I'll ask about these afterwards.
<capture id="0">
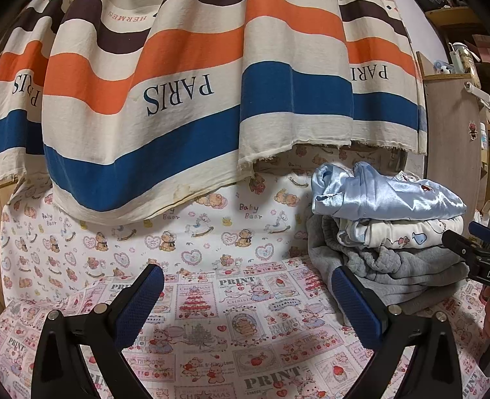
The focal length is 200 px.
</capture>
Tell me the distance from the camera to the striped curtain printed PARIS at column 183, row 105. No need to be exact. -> 24 centimetres
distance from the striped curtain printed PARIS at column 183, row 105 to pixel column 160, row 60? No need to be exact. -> 7 centimetres
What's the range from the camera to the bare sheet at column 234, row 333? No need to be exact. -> 18 centimetres
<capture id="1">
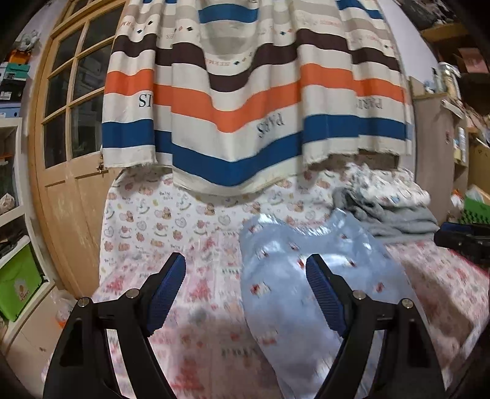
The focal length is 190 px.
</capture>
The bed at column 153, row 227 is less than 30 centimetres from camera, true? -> no
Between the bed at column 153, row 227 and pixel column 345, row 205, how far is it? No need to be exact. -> 56 centimetres
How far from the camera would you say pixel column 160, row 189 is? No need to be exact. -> 48 centimetres
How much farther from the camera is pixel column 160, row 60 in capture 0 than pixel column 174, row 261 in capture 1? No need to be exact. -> 8 centimetres
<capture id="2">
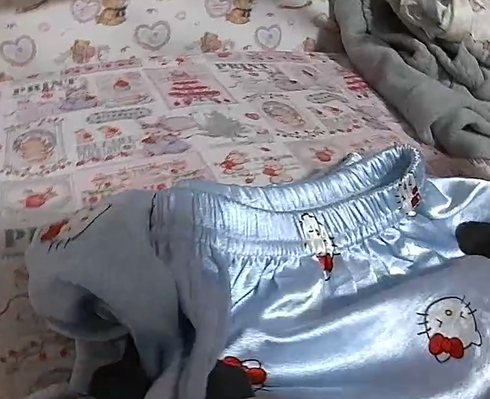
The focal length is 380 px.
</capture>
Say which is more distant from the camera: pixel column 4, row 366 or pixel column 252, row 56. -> pixel column 252, row 56
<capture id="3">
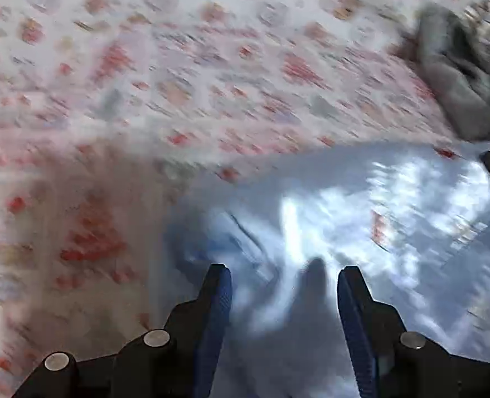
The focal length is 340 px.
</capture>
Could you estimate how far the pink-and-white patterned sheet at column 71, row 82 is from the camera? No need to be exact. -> 24 centimetres
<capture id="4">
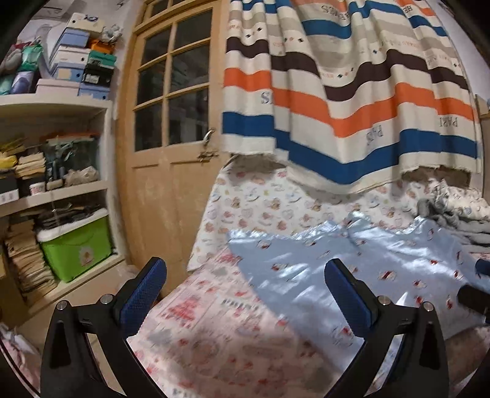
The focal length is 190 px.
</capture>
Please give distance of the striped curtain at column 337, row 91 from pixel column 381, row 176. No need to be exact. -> 29 centimetres
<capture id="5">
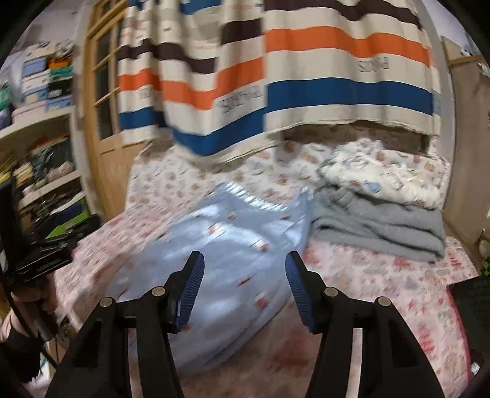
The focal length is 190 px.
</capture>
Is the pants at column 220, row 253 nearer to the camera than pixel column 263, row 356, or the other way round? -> pixel column 263, row 356
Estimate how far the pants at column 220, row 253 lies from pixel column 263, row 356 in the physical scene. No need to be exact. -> 17 centimetres
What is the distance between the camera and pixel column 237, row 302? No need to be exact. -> 19 centimetres
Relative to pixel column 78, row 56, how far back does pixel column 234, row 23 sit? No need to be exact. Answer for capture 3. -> 7 centimetres
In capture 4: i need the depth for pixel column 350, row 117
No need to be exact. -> 42 centimetres
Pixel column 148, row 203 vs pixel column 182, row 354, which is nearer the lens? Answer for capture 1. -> pixel column 182, row 354
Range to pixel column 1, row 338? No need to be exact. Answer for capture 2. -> 11 centimetres
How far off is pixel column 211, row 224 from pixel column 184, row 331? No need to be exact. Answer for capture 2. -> 4 centimetres
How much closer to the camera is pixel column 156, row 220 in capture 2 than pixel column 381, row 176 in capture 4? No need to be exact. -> 33 centimetres
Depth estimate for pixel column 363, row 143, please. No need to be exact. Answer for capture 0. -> 37 centimetres
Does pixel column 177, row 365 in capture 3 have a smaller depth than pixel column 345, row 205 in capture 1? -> yes
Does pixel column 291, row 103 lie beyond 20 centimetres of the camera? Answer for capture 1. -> yes
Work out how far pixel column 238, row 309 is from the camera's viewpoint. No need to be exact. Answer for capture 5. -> 18 centimetres
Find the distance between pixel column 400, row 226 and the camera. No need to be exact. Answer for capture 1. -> 34 centimetres
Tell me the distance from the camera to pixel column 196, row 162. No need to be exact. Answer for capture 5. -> 53 centimetres
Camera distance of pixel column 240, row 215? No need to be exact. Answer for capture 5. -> 38 centimetres
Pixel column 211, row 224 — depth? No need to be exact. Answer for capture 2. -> 12 centimetres
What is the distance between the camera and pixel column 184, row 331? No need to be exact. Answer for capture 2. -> 10 centimetres
